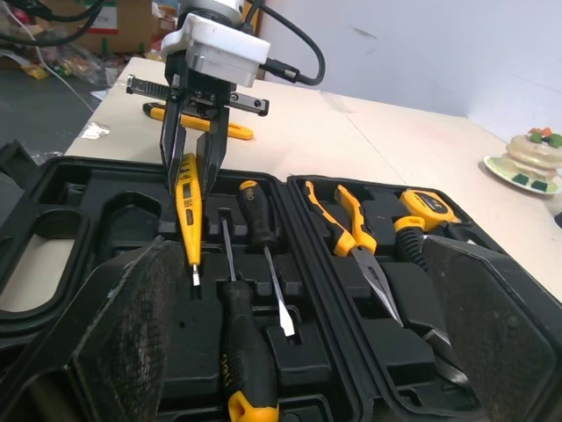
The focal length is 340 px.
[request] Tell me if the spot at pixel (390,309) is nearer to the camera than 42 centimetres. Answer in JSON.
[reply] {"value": true}
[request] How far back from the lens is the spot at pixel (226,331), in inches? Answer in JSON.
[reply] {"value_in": 7.4}
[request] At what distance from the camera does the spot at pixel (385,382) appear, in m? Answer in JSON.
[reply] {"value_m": 0.175}
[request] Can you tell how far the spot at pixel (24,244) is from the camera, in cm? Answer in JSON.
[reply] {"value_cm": 20.1}
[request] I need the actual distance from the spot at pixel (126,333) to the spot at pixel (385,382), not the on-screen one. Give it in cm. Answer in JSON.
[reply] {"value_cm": 15.4}
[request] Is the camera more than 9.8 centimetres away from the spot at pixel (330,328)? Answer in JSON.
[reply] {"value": true}
